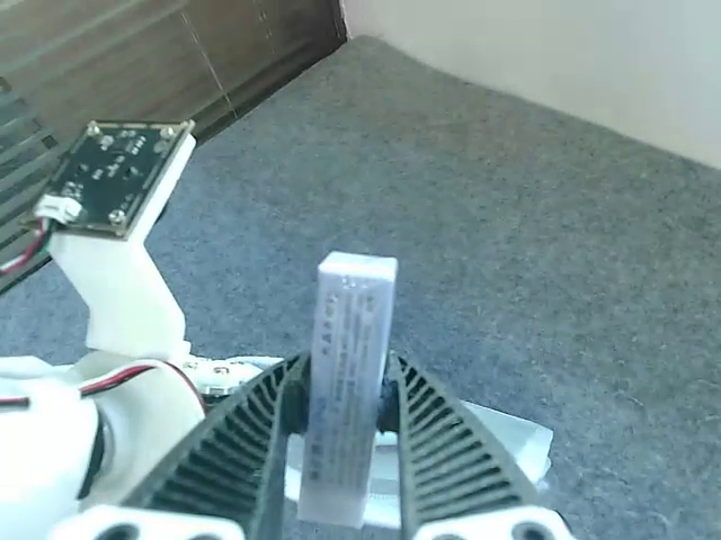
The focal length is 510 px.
Point (635, 24) is at a depth of 40.1 cm.
The pouch at pixel (512, 433) is at a depth of 33.8 cm.
The camera is separated from the pale rectangular eraser at pixel (353, 349) by 11.6 cm.
The pale wall at pixel (585, 56) sits 45.3 cm from the camera.
Point (626, 131) sits 47.1 cm from the camera.
Measured in 3D, the distance from the pouch at pixel (512, 433) to the pale wall at pixel (585, 56) is 33.4 cm.
Seen from the camera, of point (12, 137) and point (540, 464) the further one is point (12, 137).
